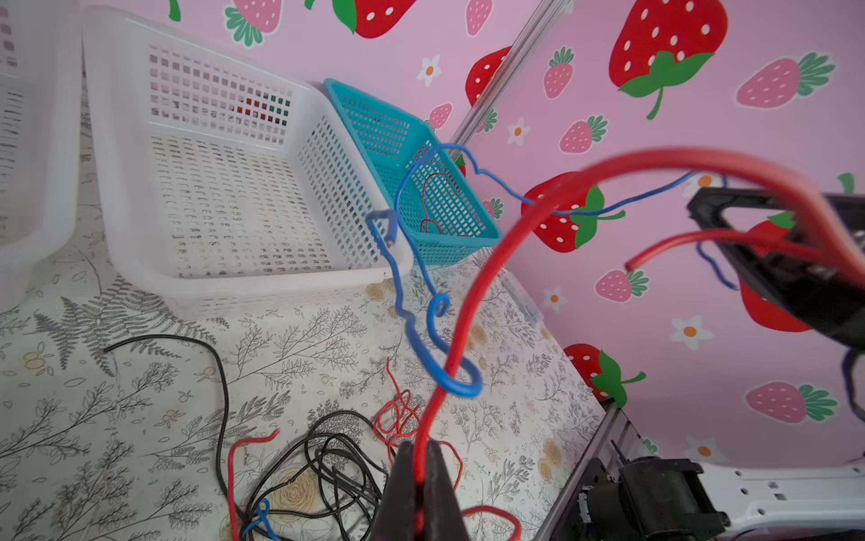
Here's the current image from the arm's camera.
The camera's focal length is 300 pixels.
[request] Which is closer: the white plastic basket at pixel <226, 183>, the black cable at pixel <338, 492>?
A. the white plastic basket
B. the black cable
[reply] B. the black cable
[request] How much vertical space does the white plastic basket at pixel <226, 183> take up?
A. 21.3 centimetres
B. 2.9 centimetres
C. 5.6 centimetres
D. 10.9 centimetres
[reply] D. 10.9 centimetres
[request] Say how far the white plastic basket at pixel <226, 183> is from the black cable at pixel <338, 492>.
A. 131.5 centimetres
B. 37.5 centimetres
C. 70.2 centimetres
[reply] B. 37.5 centimetres
